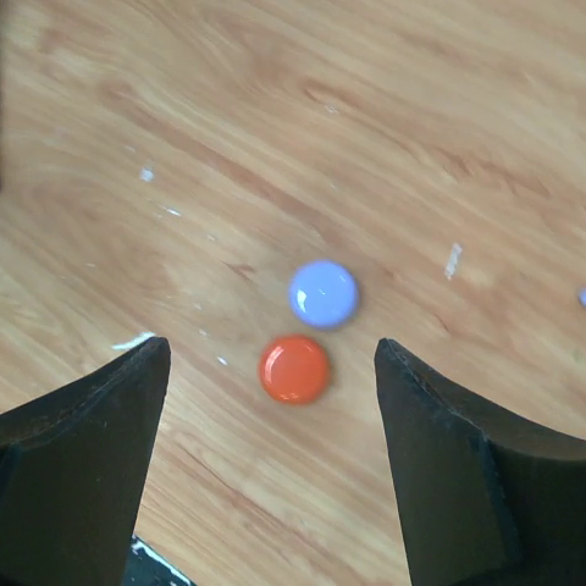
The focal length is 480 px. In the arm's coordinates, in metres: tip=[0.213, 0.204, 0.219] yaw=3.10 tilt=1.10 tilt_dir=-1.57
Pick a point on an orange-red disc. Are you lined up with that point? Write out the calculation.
Orange-red disc: at (293, 369)
Going straight down, the gripper lands at: (306, 378)
Gap right in the image ≈ -0.008 m
Gap up in the image ≈ 0.007 m
Image right, in the arm's axes = (cos(yaw), sin(yaw)) = (cos(3.10), sin(3.10)) = (-0.999, 0.042)
Image up, in the arm's axes = (-sin(yaw), cos(yaw)) = (-0.042, -0.999)
Move = gap right × image right + gap up × image up = -0.008 × (-0.999, 0.042) + 0.007 × (-0.042, -0.999) = (0.008, -0.007) m
New position = tip + move = (0.213, 0.204) + (0.008, -0.007) = (0.221, 0.197) m
Length of the move = √(0.008² + (-0.007)²) = 0.011 m
Lined up (within 0.02 m)? 0.011 < 0.02, so yes
